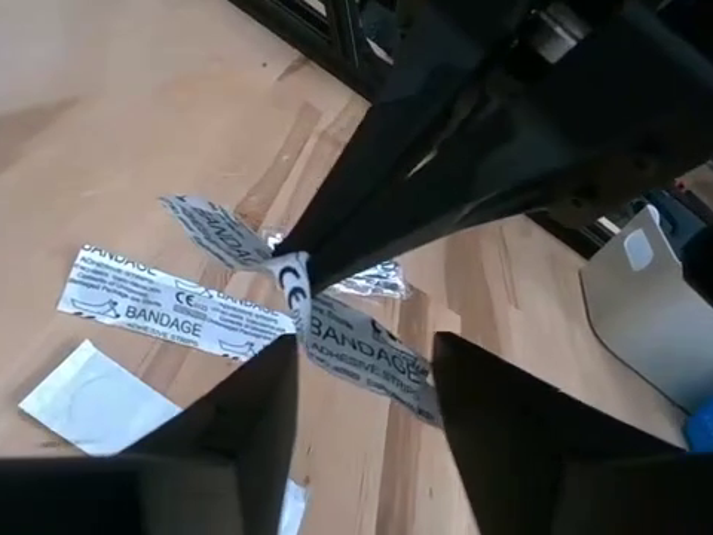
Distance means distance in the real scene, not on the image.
The distance separating the spot at (297, 244) and the spot at (461, 497) is roughly 16 cm.
The spot at (461, 497) appears at a camera distance of 21 cm.
The straight-line distance between the spot at (14, 349) and the spot at (364, 186) is 12 cm.
The scene depth at the spot at (617, 366) is 39 cm.
With the spot at (388, 201) set to zero depth, the spot at (14, 349) sits at 4 cm.
The camera sees the spot at (297, 244) at a depth of 10 cm.
